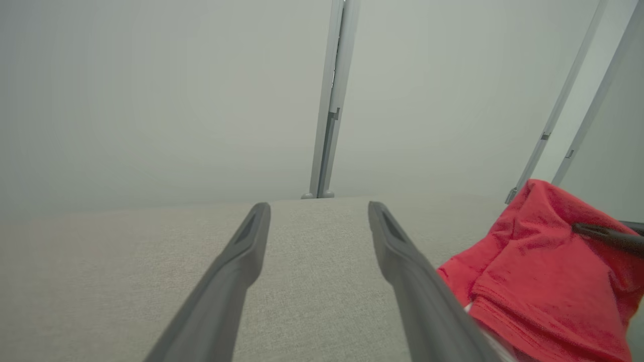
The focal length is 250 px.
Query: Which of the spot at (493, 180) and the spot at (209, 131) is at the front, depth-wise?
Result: The spot at (209, 131)
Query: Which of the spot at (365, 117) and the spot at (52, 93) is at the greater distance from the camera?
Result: The spot at (365, 117)
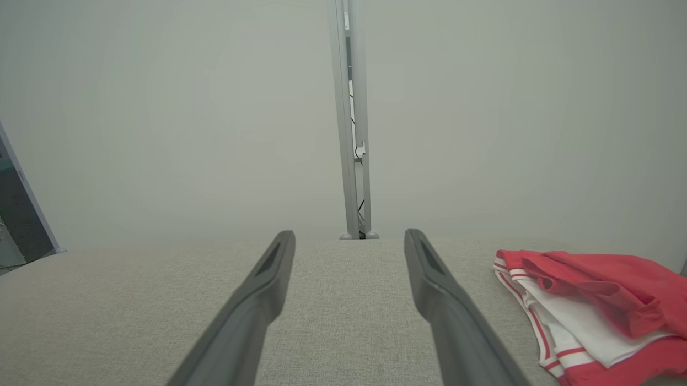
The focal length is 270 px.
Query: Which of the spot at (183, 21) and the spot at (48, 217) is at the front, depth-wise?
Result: The spot at (183, 21)
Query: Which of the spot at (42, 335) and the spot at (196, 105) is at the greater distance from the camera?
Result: The spot at (196, 105)
